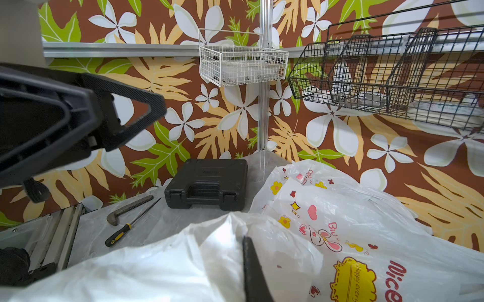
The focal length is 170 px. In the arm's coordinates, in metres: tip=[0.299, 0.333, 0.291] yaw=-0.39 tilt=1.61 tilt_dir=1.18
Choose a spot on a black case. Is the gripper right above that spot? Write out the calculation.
Black case: at (209, 181)
Where the gripper would land: (242, 247)
Gap right in the picture: about -0.103 m
Gap up in the picture: about 0.364 m
Picture right, in the arm's axes = (cos(yaw), sin(yaw)) = (cos(-0.39), sin(-0.39)) = (0.925, -0.380)
Picture up, in the arm's axes = (-sin(yaw), cos(yaw)) = (0.380, 0.925)
Move = gap right * picture right + gap up * picture up = -0.103 * (0.925, -0.380) + 0.364 * (0.380, 0.925) = (0.043, 0.376) m
Goal = tip + move = (0.299, 0.333) + (0.043, 0.376) = (0.342, 0.709) m
Distance to move = sqrt(0.043^2 + 0.376^2) = 0.378 m
Lined up (within 0.02 m)? 0.378 >= 0.02, so no
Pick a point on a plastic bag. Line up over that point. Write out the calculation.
Plastic bag: at (387, 262)
Where the gripper would land: (242, 247)
Gap right in the picture: about 0.262 m
Gap up in the picture: about 0.142 m (measured in the arm's xy plane; from this camera angle, the point appears below the landing spot)
Picture right, in the arm's axes = (cos(yaw), sin(yaw)) = (cos(-0.39), sin(-0.39)) = (0.925, -0.380)
Picture up, in the arm's axes = (-sin(yaw), cos(yaw)) = (0.380, 0.925)
Move = gap right * picture right + gap up * picture up = 0.262 * (0.925, -0.380) + 0.142 * (0.380, 0.925) = (0.296, 0.032) m
Goal = tip + move = (0.299, 0.333) + (0.296, 0.032) = (0.595, 0.365) m
Distance to move = sqrt(0.296^2 + 0.032^2) = 0.298 m
Lined up to begin with (within 0.02 m)? 0.298 >= 0.02, so no
